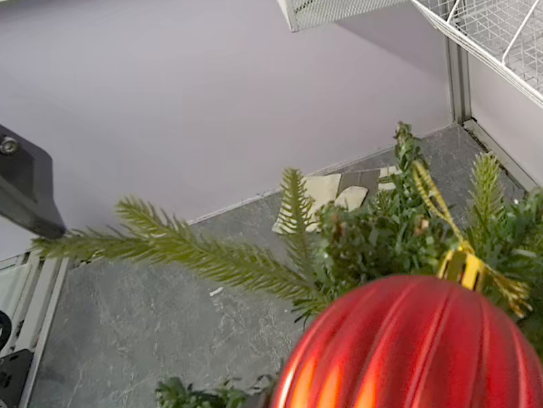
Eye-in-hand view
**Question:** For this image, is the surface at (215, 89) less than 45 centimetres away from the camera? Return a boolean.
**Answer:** False

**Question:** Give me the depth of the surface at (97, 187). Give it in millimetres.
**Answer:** Around 836 millimetres.

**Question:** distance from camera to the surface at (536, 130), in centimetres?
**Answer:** It's 58.8 centimetres away.

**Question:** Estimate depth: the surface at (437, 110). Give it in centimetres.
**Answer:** Maybe 82.9 centimetres.

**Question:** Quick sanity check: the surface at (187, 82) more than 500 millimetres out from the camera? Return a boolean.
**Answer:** True

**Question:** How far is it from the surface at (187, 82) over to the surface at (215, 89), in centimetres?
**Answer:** The distance is about 4.0 centimetres.

